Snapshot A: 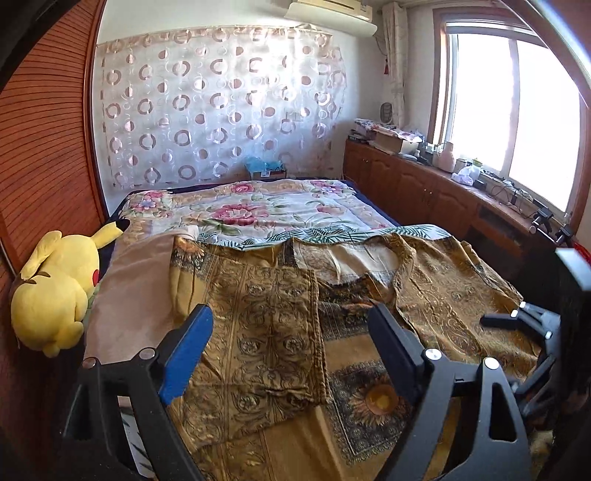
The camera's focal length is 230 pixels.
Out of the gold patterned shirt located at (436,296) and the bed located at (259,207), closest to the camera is the gold patterned shirt.
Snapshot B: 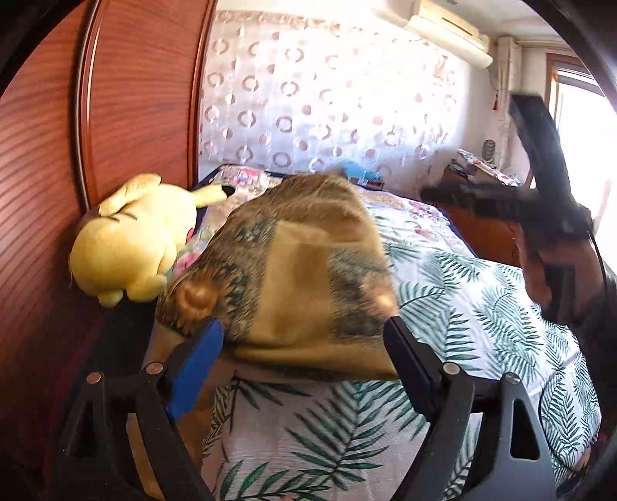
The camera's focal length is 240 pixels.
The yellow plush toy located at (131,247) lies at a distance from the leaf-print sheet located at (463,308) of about 55 cm.
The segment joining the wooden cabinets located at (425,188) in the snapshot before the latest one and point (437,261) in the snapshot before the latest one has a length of 127 cm.
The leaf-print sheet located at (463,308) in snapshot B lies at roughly 27 cm from the camera.
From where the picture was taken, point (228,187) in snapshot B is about 68 cm away.
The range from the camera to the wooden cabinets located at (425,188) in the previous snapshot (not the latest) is 135 cm.
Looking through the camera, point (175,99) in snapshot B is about 67 cm away.
